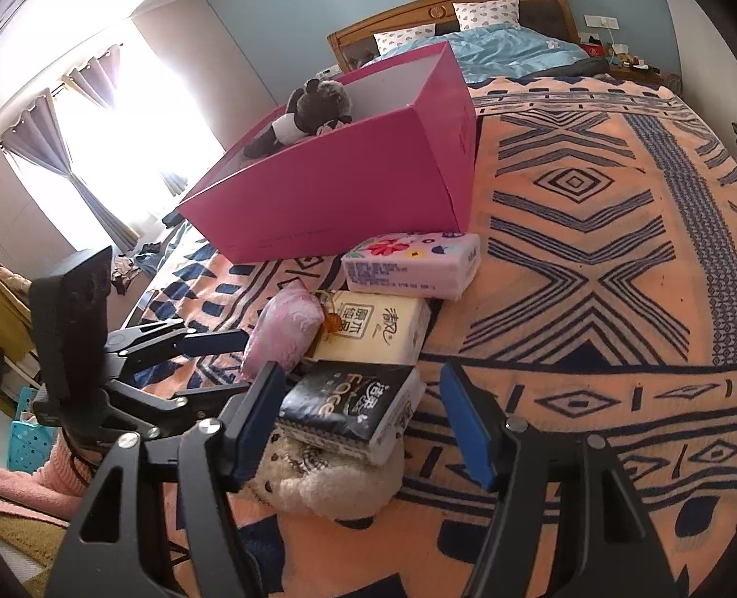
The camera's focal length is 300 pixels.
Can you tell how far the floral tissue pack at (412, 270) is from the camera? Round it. around 15 centimeters
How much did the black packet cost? Can't tell from the photo.
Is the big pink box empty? No, there is a plush toy in it.
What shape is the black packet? It is a rectangular block.
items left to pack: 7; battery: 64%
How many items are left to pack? 7 items
